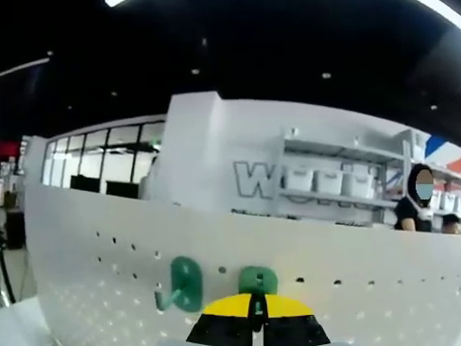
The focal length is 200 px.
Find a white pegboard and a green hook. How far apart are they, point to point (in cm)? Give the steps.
White pegboard: at (377, 316), depth: about 11.3 cm
Green hook: at (259, 283), depth: about 12.0 cm
Gap across the image: about 9.6 cm
Depth gap = 12.0 - 11.3 = 0.7 cm
Distance = sqrt(gap across the image^2 + depth gap^2) = sqrt(9.6^2 + 0.7^2) = 9.6 cm
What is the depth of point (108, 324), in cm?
14.5
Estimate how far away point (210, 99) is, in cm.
244.4
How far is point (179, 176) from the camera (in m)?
2.440
